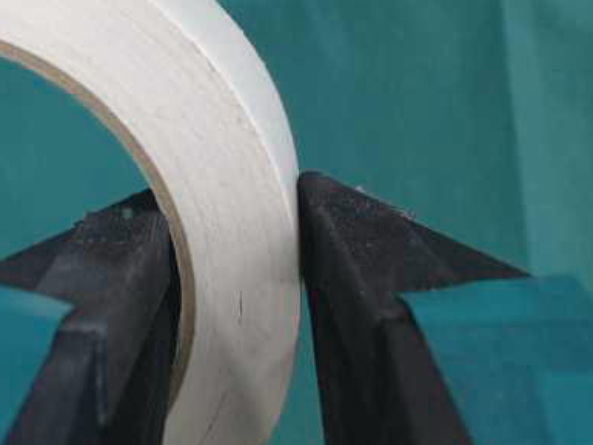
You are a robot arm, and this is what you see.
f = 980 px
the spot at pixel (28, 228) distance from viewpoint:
346mm
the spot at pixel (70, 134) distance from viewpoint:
345mm
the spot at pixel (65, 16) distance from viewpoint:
116mm
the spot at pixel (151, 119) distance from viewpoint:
122mm
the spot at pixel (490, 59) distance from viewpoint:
350mm
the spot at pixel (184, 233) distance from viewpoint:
128mm
